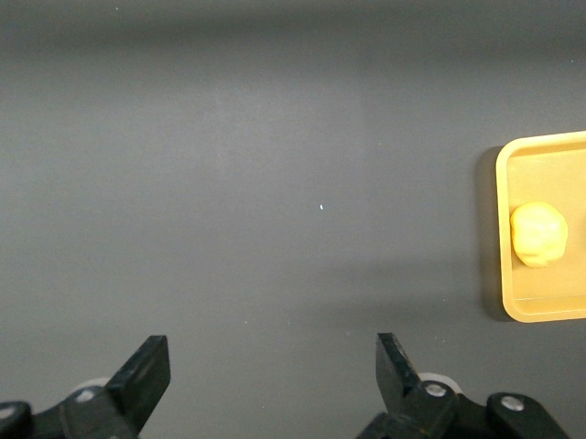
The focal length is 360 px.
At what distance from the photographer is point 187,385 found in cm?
57.0

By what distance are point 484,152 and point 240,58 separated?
1.251 ft

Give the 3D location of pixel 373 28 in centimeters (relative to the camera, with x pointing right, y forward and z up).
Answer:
(11.0, 50.3, 27.8)

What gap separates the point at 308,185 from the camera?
52.8cm

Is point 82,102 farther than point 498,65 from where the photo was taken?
Yes

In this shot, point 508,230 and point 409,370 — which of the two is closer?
point 409,370

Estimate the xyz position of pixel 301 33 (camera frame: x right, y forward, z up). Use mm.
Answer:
(8, 508, 274)

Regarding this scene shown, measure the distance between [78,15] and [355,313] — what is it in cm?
60.9

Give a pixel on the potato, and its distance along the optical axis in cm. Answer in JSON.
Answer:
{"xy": [537, 233], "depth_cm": 47.9}

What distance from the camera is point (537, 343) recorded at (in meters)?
0.54

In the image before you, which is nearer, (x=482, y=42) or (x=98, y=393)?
(x=98, y=393)

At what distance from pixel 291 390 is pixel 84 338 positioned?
345mm

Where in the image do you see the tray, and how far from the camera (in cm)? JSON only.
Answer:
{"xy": [502, 229], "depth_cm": 49.8}

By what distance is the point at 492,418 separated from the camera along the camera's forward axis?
0.312ft

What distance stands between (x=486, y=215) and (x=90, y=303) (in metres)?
0.63

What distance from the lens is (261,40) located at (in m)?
0.51

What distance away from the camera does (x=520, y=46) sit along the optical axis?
1.625ft

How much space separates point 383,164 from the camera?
0.52 meters

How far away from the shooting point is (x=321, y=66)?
1.677 ft
